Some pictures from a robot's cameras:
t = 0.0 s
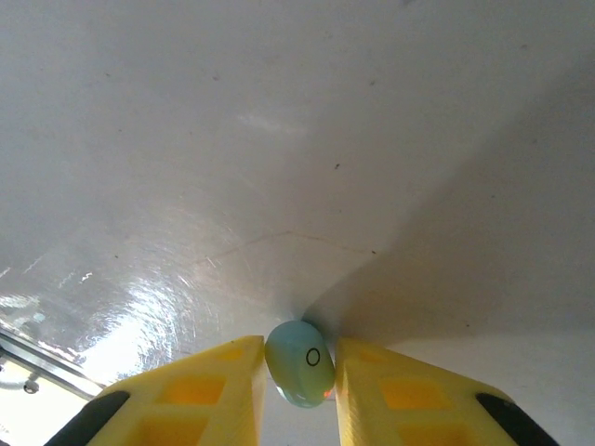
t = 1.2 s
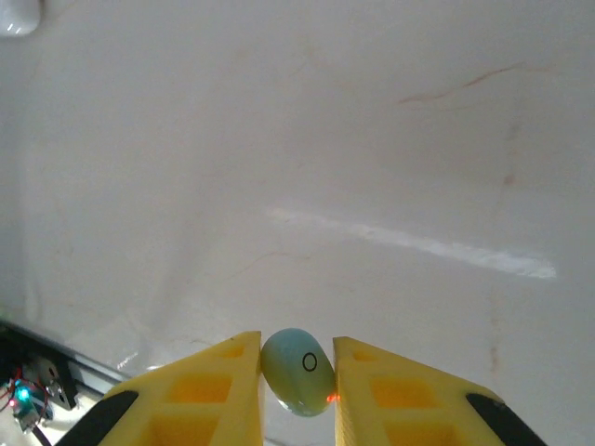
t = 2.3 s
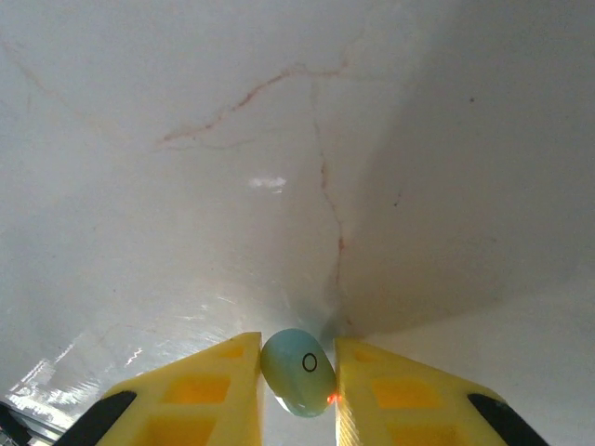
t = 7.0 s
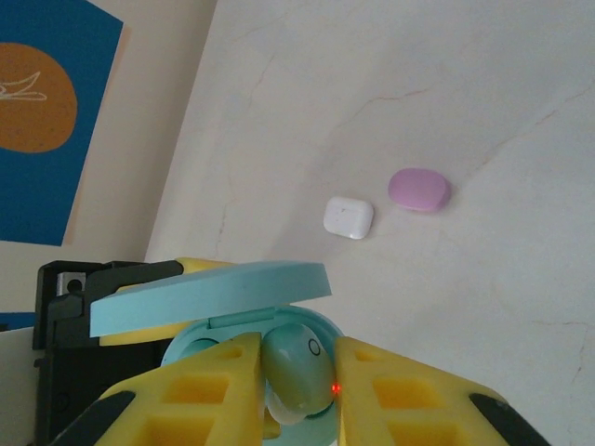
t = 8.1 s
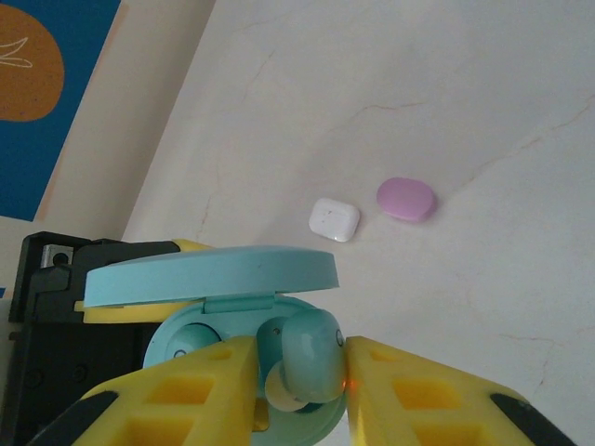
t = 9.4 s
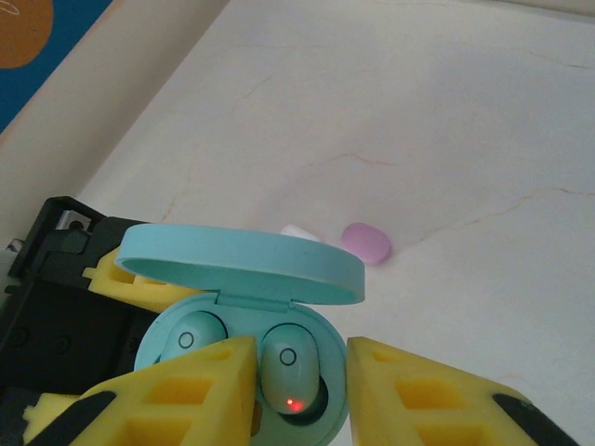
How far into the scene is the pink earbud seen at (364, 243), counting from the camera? 42.7 cm
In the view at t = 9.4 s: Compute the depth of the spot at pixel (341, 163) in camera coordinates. 50.5 cm
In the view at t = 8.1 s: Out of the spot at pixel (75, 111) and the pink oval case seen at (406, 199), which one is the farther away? the spot at pixel (75, 111)
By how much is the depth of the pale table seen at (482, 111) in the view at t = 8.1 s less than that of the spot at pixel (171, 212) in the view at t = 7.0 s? 30.4 cm
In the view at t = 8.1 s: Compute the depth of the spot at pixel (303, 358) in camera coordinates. 8.1 cm
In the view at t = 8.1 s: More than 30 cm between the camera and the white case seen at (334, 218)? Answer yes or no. yes
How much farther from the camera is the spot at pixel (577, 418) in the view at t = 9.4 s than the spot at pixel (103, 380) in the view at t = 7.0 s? 18.4 cm
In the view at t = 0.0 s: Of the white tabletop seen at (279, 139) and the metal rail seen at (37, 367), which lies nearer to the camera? the white tabletop
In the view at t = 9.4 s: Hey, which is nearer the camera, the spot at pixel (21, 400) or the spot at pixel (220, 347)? the spot at pixel (220, 347)
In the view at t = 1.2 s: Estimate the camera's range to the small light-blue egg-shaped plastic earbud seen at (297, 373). 8.1 cm
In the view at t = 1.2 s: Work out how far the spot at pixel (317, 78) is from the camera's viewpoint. 13.4 cm
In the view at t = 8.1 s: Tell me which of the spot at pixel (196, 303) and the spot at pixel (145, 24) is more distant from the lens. the spot at pixel (145, 24)
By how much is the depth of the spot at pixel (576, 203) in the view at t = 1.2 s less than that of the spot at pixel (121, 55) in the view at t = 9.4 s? 54.6 cm
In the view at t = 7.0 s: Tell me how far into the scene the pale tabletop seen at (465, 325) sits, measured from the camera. 33.7 cm
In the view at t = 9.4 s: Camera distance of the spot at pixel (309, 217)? 49.1 cm
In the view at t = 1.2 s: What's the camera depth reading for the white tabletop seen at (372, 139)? 13.4 cm
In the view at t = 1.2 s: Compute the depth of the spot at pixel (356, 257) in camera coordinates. 15.7 cm
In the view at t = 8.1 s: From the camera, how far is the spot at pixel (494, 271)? 33.5 cm
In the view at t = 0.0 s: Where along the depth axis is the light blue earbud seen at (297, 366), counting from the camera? 8.4 cm
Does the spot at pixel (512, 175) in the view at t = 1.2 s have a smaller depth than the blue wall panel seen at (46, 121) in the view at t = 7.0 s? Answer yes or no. yes
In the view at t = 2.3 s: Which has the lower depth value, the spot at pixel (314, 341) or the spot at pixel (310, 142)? the spot at pixel (310, 142)
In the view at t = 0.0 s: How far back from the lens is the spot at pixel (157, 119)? 7.3 cm
